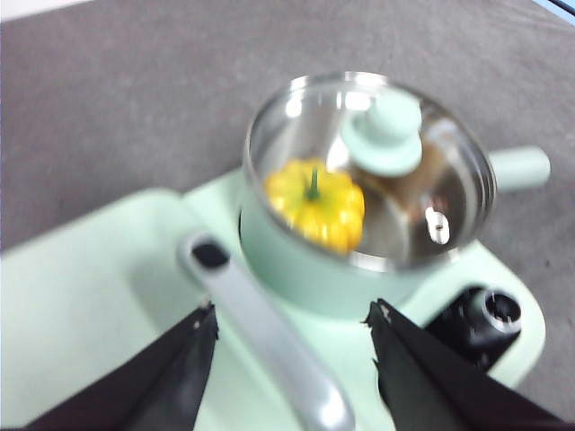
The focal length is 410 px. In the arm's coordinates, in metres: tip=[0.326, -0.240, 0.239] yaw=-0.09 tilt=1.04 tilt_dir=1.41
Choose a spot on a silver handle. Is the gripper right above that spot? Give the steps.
Silver handle: at (320, 404)
Spot straight below the gripper: (271, 415)
Offset right in the picture ≈ 0.021 m
Offset up in the picture ≈ -0.001 m
Picture right, in the arm's axes = (cos(yaw), sin(yaw)) = (cos(-0.09), sin(-0.09)) = (0.996, -0.090)
Picture up, in the arm's axes = (-sin(yaw), cos(yaw)) = (0.090, 0.996)
Move = offset right * picture right + offset up * picture up = 0.021 * (0.996, -0.090) + (-0.001) * (0.090, 0.996) = (0.021, -0.003) m
New position = tip + move = (0.326, -0.240) + (0.021, -0.003) = (0.347, -0.243) m
Length of the move = sqrt(0.021^2 + (-0.003)^2) = 0.021 m
Lined up (within 0.02 m)? 0.021 >= 0.02, so no
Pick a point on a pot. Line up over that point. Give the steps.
Pot: at (290, 130)
Spot straight below the gripper: (271, 415)
Offset right in the picture ≈ 0.006 m
Offset up in the picture ≈ 0.181 m
Picture right, in the arm's axes = (cos(yaw), sin(yaw)) = (cos(-0.09), sin(-0.09)) = (0.996, -0.090)
Picture up, in the arm's axes = (-sin(yaw), cos(yaw)) = (0.090, 0.996)
Move = offset right * picture right + offset up * picture up = 0.006 * (0.996, -0.090) + 0.181 * (0.090, 0.996) = (0.022, 0.180) m
New position = tip + move = (0.326, -0.240) + (0.022, 0.180) = (0.348, -0.060) m
Length of the move = sqrt(0.022^2 + 0.180^2) = 0.181 m
Already lined up (within 0.02 m)? 0.181 >= 0.02, so no
